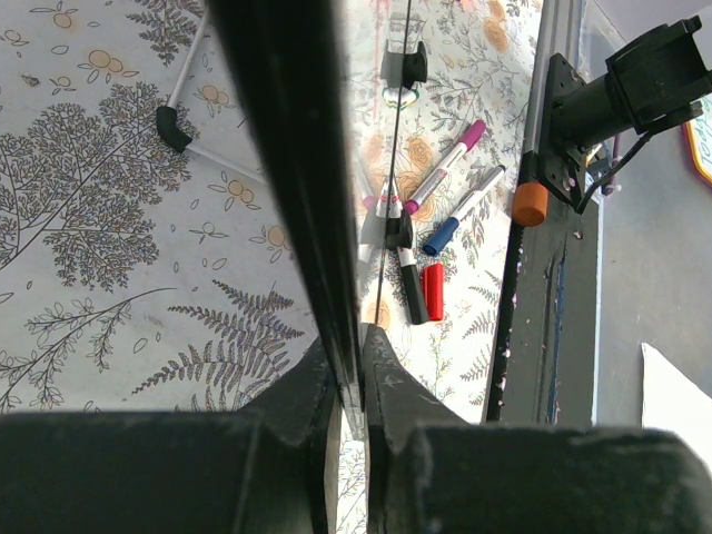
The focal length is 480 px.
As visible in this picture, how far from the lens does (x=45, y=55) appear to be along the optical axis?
0.779 ft

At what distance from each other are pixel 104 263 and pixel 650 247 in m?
0.61

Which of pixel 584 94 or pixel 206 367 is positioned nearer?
pixel 206 367

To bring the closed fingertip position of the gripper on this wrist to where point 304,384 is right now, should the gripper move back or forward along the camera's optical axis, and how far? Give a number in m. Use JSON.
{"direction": "back", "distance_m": 0.056}

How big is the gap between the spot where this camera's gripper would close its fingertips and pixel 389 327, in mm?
176

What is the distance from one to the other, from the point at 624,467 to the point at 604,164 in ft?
2.01

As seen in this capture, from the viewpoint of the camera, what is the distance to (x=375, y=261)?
1.042 feet

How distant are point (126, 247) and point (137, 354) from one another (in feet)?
0.17

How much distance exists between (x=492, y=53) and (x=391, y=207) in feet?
0.85

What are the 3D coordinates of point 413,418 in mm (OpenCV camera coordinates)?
(9, 24, 76)

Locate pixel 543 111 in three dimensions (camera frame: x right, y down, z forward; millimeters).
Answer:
(201, -166, 512)

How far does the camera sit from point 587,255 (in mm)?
496

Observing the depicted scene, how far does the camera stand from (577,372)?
43.1 cm

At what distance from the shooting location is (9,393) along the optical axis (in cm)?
19.5

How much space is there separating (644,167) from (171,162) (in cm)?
63.8

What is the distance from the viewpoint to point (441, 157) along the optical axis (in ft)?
1.32

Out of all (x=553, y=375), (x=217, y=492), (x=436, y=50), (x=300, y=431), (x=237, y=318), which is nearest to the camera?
(x=217, y=492)

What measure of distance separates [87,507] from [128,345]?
0.22 meters

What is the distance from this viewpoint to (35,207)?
0.714 ft

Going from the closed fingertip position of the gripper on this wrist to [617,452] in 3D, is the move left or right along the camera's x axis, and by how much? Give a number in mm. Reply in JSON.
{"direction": "right", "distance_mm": 20}

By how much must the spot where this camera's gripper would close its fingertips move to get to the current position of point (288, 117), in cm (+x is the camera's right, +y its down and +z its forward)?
(-0.4, -3.4, -10.6)

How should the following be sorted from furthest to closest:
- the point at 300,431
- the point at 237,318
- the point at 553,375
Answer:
the point at 553,375 > the point at 237,318 > the point at 300,431

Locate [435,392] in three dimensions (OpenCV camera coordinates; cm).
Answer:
(5.5, 8.7, 33.0)

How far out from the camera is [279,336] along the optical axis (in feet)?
0.89

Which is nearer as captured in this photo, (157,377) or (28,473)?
(28,473)

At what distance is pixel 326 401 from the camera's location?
3.42 inches

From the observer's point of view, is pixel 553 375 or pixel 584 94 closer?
pixel 553 375
